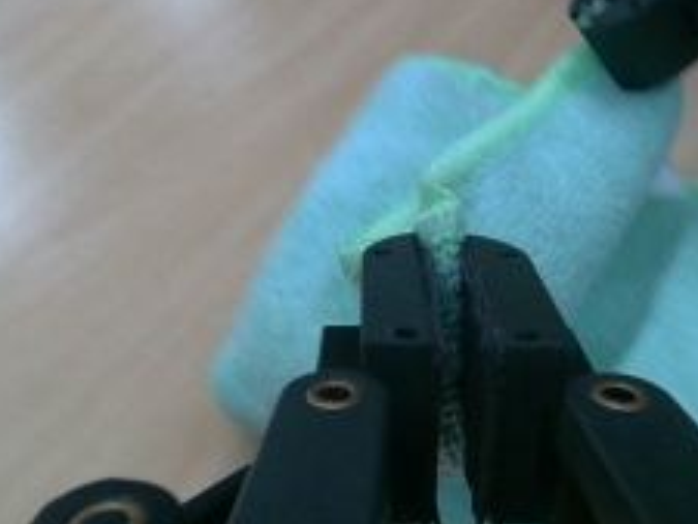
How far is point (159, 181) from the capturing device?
24.7 centimetres

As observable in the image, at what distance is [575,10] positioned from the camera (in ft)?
0.496

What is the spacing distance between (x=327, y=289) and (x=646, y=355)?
0.081 meters

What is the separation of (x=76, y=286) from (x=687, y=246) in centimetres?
18.6

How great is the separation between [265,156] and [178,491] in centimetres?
12.2

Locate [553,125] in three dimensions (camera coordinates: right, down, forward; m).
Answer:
(0.044, -0.029, 0.144)

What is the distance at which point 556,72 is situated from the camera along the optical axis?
15.1cm

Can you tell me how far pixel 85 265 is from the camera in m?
0.227

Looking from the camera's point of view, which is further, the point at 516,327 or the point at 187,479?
the point at 187,479

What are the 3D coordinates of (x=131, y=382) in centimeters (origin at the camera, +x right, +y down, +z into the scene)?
(-6.1, 3.4, 19.2)

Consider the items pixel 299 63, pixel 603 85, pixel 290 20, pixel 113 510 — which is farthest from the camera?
pixel 290 20

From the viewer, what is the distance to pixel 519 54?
251 mm

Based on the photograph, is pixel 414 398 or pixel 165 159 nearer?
pixel 414 398

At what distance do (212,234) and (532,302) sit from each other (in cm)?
15.4

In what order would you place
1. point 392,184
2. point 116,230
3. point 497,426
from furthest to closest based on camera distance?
point 116,230 → point 392,184 → point 497,426

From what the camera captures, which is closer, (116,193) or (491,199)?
(491,199)

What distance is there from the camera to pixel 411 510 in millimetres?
82

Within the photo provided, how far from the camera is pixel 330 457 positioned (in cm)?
6.2

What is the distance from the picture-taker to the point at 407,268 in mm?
96

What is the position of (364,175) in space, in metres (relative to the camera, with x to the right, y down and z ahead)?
(0.004, -0.022, 0.173)

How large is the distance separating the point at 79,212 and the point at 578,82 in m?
0.176

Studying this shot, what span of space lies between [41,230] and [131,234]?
3.6 centimetres

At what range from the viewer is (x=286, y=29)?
294 mm
